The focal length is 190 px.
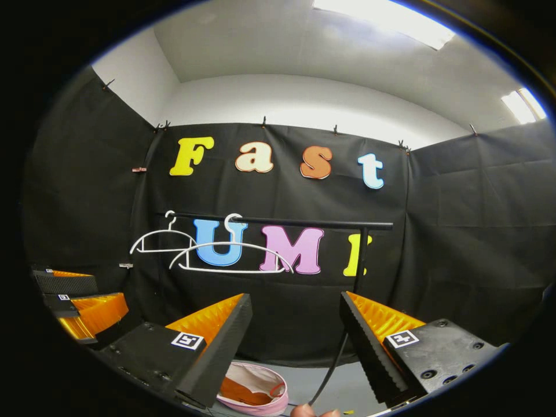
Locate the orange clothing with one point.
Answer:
[241,395]

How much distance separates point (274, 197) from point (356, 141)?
765 mm

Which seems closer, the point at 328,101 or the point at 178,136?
the point at 178,136

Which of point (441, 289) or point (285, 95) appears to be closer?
point (441, 289)

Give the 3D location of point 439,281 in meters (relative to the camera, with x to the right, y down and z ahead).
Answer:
(0.875, 0.458, 0.654)

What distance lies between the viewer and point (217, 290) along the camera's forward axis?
95.9 cm

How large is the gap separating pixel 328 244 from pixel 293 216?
271 millimetres

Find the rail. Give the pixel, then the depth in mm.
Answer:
(293, 222), 422 mm

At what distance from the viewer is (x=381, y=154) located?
1.156 meters

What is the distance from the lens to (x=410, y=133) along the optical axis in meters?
1.625

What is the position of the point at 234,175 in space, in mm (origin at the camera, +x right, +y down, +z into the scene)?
(-267, -229, 1094)

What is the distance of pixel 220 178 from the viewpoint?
42.66 inches

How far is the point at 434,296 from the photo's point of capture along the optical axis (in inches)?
25.31

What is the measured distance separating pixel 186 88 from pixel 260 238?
211.1 cm

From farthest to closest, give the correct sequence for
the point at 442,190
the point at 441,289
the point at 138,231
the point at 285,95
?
the point at 285,95, the point at 138,231, the point at 442,190, the point at 441,289

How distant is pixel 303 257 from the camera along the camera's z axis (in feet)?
3.252

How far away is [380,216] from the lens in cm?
103.9

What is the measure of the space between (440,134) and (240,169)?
2759mm

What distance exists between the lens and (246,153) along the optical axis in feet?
3.699
